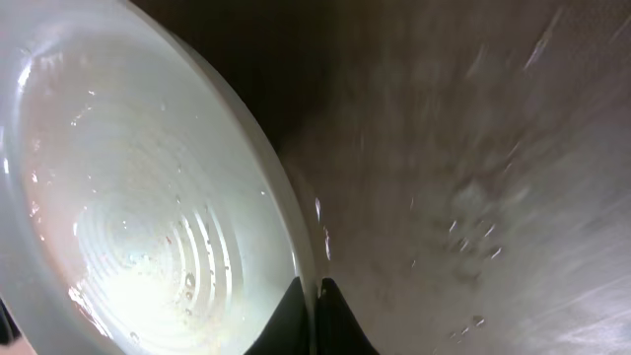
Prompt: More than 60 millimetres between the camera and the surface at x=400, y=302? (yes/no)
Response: yes

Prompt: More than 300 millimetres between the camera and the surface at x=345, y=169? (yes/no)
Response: no

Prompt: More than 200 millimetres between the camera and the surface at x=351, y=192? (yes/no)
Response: no

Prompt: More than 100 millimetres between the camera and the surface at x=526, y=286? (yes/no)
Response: yes

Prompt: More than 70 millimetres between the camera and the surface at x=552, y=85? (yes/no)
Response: yes

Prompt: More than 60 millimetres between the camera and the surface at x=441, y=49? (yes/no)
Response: yes

